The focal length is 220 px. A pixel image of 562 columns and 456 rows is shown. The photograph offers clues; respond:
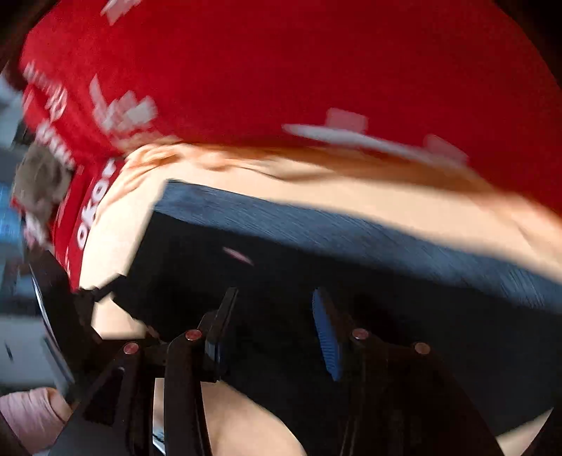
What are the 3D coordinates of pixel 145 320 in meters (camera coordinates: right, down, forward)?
(-0.153, 0.093, 0.205)

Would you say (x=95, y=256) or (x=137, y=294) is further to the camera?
(x=95, y=256)

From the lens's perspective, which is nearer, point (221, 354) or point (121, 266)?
point (221, 354)

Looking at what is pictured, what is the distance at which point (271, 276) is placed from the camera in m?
0.187

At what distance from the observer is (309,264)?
17.9 centimetres

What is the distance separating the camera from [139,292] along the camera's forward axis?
0.222m

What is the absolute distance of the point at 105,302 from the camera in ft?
0.788

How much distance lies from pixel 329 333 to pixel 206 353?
4.9 cm

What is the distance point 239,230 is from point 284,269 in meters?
0.059

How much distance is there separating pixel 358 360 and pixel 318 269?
113mm

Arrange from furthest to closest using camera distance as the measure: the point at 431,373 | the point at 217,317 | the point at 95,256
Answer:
the point at 95,256 → the point at 217,317 → the point at 431,373

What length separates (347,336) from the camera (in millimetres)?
77

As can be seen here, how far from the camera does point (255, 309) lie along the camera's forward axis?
178 mm

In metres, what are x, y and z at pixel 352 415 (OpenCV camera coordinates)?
(0.020, 0.048, 0.042)

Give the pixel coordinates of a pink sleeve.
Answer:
(28, 414)

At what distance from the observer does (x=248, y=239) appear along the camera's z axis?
0.664ft

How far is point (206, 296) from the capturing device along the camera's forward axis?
0.195 metres

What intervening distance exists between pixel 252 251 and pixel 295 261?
42mm
